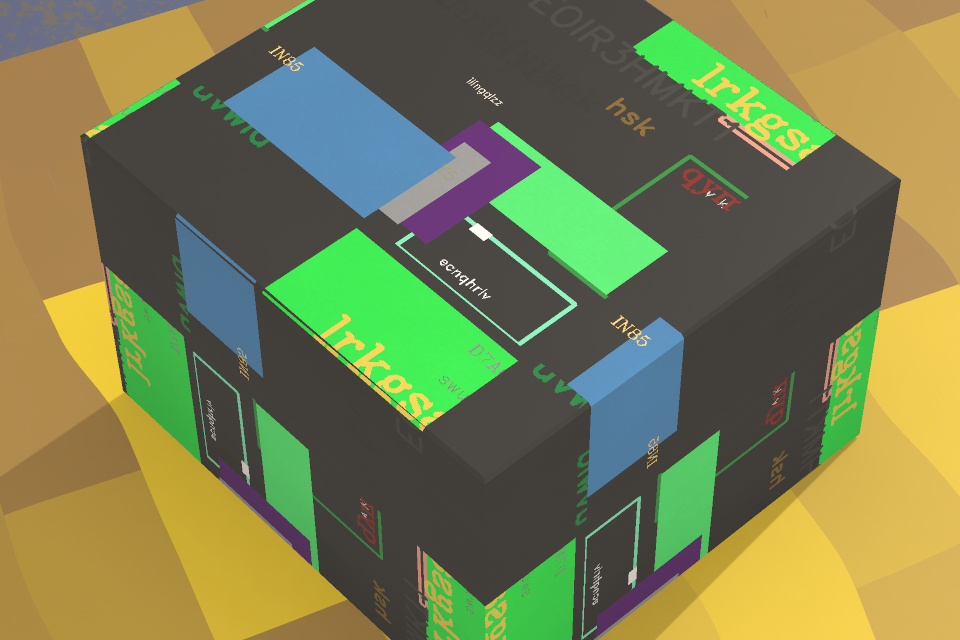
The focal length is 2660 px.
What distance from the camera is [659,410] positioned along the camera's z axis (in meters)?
0.529

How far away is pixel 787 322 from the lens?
0.548m

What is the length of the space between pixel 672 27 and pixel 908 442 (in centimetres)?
11.2

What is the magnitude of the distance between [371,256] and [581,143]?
53 mm

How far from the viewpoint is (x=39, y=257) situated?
2.127 ft

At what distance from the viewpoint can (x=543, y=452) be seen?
0.504 m

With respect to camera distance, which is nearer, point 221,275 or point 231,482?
point 221,275

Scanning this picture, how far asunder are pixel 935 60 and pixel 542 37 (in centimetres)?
15.8

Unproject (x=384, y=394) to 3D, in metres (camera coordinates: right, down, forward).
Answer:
(-0.018, 0.014, 0.509)

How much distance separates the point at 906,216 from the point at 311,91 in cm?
17.0

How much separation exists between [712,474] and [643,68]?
0.088 m

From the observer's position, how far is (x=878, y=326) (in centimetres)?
63.2

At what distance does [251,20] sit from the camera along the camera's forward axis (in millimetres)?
704

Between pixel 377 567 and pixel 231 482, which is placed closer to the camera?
pixel 377 567

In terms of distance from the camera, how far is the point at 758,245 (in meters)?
0.533

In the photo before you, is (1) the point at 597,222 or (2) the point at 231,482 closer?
(1) the point at 597,222

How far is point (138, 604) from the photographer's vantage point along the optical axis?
581mm

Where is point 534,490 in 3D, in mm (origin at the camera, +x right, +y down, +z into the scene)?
(10, 33, 511)

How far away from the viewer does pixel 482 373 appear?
0.512m

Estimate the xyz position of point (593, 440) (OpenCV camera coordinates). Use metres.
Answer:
(0.022, 0.023, 0.516)

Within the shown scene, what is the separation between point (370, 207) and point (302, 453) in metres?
0.055
